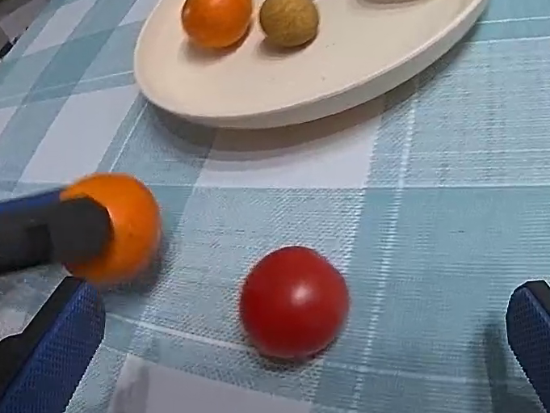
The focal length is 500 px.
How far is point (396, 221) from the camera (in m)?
0.16
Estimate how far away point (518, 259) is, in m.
0.14
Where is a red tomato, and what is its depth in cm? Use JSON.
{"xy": [293, 301], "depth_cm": 12.8}
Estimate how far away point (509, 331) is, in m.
0.11
